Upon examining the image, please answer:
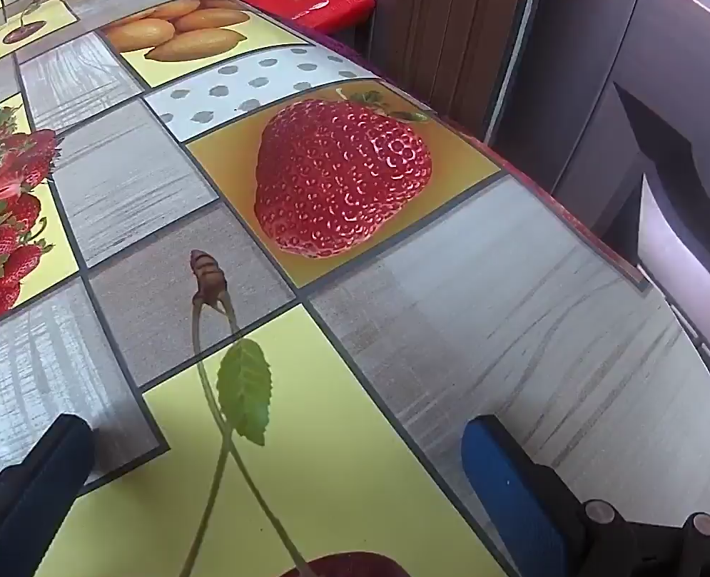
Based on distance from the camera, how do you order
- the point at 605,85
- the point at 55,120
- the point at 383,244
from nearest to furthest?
the point at 383,244, the point at 55,120, the point at 605,85

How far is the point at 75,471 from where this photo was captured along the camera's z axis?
0.081 meters

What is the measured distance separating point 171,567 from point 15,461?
53 mm

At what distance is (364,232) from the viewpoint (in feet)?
0.457

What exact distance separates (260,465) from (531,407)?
75mm

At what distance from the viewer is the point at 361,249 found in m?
0.136

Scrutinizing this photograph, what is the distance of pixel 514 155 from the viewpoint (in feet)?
1.404

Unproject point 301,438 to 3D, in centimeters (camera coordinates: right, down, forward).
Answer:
(-1.2, 3.7, 10.4)

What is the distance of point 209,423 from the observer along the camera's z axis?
0.103m

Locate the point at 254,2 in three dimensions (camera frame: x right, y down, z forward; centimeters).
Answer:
(-11.4, -37.1, 47.2)

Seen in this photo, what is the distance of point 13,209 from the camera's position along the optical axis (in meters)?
0.132

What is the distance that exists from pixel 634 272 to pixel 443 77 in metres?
0.247

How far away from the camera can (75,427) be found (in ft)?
0.278

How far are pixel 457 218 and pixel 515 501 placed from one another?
0.306ft

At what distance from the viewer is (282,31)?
217 millimetres

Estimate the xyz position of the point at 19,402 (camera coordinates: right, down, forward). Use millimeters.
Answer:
(-93, 33, 95)

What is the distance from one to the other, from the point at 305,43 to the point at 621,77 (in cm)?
28.7

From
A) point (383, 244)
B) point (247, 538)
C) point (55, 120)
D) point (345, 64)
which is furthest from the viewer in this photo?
point (345, 64)

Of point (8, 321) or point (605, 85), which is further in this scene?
point (605, 85)

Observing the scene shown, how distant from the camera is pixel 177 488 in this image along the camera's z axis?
0.093 metres

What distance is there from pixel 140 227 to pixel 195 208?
0.064 feet

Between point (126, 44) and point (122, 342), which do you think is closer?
point (122, 342)

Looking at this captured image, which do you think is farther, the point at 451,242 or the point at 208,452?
the point at 451,242
